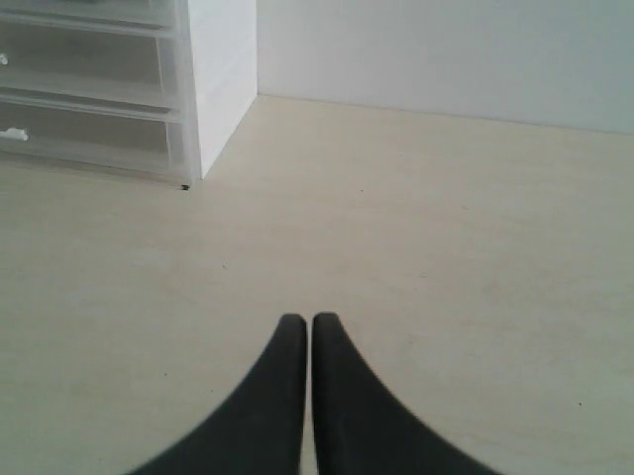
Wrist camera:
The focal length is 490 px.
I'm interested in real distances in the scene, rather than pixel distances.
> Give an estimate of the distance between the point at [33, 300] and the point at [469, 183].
40.8 cm
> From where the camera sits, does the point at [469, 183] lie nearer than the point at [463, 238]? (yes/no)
No
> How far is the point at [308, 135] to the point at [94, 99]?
23.7 cm
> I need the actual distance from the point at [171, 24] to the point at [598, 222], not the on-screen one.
42.3 cm
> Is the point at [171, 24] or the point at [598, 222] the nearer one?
The point at [171, 24]
